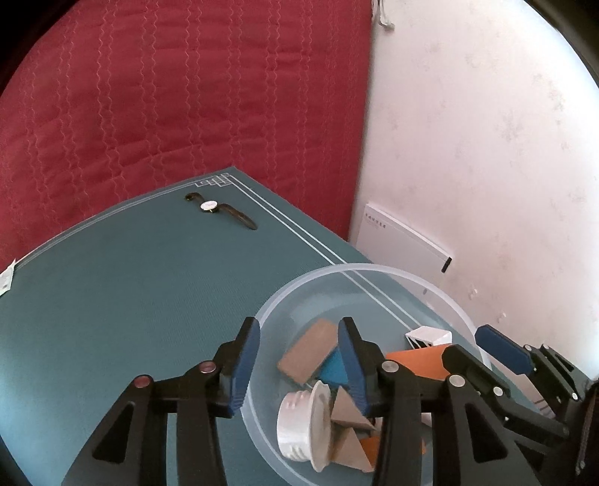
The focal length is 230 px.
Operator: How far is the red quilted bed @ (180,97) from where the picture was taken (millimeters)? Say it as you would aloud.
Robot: Three hundred forty-four millimetres.
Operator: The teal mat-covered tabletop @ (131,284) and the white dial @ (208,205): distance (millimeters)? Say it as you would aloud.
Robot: One hundred eighty-six millimetres.
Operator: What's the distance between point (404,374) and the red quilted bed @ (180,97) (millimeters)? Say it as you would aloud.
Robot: Five hundred fifty-seven millimetres.
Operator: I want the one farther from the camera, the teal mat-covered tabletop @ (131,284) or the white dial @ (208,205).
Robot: The white dial.
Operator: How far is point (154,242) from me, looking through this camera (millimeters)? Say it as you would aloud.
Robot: Two hundred ninety millimetres.
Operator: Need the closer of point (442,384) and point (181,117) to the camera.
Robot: Point (442,384).
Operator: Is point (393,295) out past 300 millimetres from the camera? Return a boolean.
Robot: False
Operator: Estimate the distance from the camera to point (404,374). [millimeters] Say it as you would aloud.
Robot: Seventy-one millimetres.
